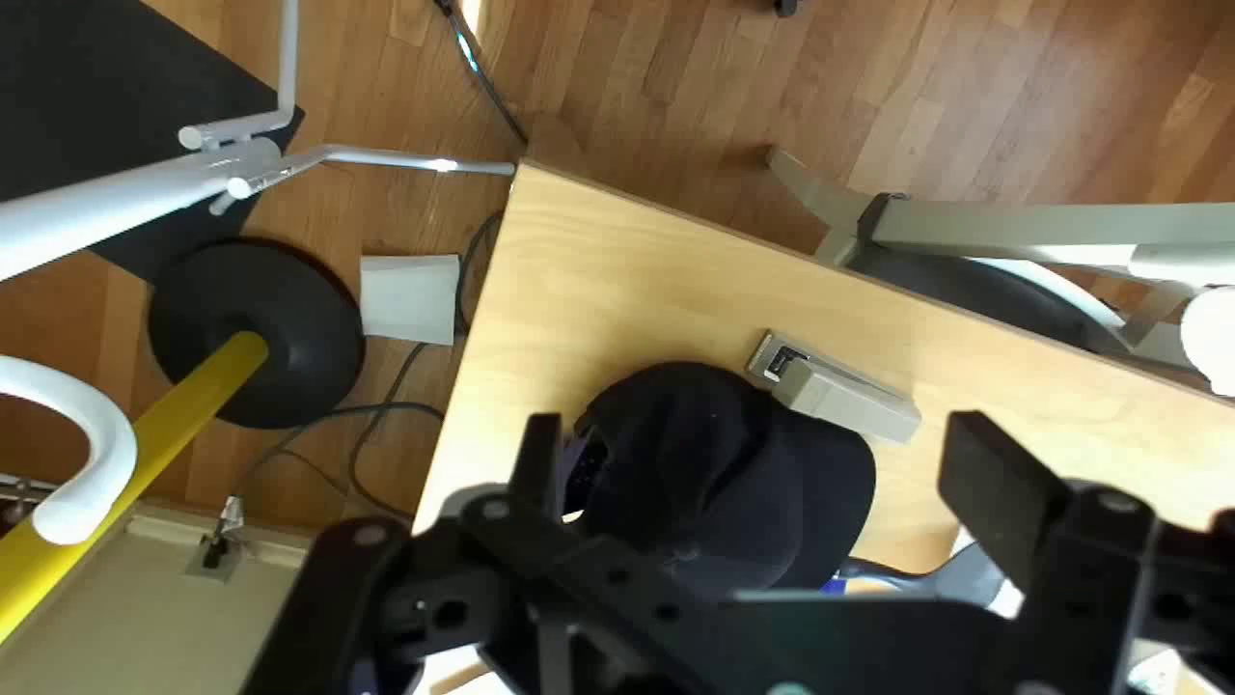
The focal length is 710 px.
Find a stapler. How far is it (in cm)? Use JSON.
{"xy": [839, 390], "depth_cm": 49.6}
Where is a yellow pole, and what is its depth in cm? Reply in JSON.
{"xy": [194, 405], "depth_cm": 97.1}
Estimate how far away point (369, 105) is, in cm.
113.0
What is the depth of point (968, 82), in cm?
120.0
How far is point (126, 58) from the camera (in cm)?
107.7
